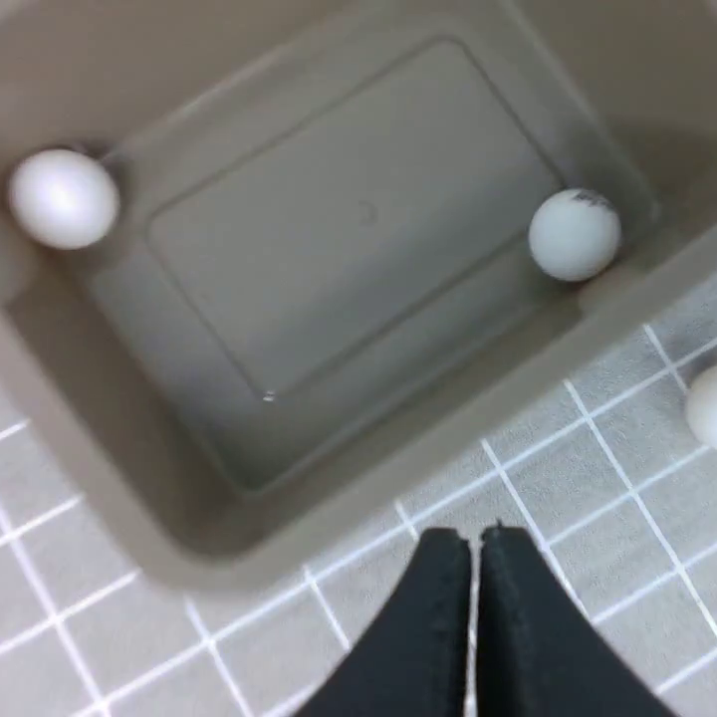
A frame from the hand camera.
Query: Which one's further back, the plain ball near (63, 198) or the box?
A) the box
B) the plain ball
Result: B
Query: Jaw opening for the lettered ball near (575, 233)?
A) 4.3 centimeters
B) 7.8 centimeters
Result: A
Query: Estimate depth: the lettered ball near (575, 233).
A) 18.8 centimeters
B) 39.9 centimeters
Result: B
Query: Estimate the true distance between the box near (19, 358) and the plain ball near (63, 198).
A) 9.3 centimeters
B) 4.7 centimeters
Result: A
